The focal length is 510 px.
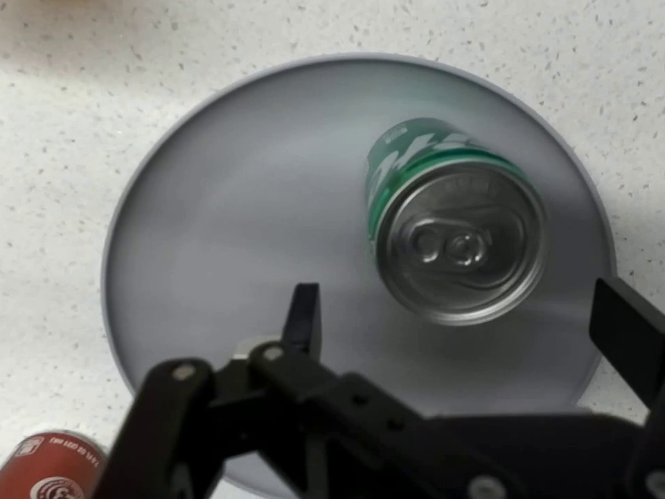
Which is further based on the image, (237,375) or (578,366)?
(578,366)

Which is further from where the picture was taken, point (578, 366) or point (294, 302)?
point (578, 366)

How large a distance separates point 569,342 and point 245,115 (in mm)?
211

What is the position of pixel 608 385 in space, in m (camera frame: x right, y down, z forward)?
(0.167, 0.082, 0.297)

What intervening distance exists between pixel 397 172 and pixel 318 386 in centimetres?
8.2

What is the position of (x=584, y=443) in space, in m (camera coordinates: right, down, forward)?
(0.043, 0.033, 0.084)

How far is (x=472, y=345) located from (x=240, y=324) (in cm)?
13.0

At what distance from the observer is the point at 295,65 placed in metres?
0.218

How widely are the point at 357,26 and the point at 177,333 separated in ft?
0.601

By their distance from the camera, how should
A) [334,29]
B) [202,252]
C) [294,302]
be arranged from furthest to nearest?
[202,252] → [334,29] → [294,302]

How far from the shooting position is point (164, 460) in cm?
8.3

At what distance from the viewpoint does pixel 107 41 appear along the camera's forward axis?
0.763 ft

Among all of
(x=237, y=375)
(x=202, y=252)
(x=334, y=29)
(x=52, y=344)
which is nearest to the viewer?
(x=237, y=375)

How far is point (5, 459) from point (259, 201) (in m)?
0.233

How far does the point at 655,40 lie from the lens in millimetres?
225

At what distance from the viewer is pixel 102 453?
0.320m

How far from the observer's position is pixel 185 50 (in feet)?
0.764

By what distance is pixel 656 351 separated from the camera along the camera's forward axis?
0.122m

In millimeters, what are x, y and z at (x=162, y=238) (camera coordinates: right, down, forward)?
(-85, -6, 260)

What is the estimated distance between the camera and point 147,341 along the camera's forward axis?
0.917ft

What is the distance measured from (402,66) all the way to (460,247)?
0.348ft

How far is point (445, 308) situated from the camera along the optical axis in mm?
160
